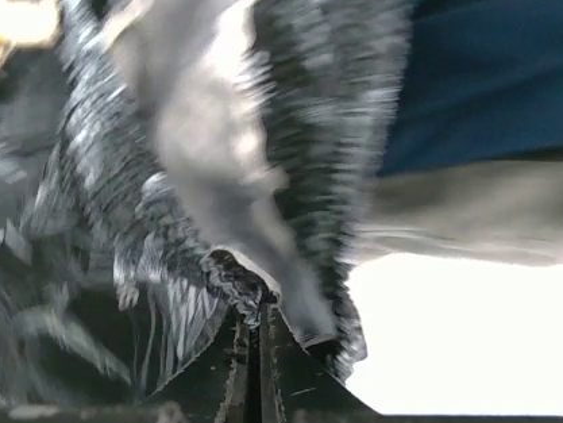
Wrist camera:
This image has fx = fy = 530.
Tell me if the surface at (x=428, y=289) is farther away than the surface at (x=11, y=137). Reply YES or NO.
YES

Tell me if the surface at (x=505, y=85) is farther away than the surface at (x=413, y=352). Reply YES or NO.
NO

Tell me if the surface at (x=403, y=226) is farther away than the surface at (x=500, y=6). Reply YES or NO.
YES

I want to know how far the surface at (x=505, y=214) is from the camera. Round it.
around 9 inches

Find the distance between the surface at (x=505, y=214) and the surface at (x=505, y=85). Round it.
around 2 inches

